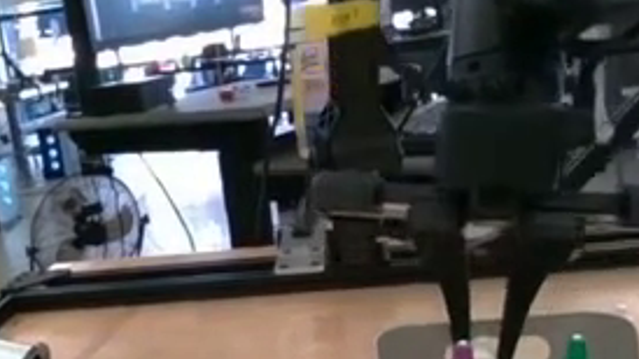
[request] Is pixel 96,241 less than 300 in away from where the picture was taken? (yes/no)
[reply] Yes.
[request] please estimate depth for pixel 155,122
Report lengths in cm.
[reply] Roughly 120.2 cm.
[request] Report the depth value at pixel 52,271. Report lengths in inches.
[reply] Roughly 32.8 in.
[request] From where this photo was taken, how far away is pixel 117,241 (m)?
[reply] Roughly 3.320 m.
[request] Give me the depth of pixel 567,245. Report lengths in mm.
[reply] Roughly 358 mm.
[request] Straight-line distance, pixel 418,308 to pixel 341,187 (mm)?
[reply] Roughly 324 mm.
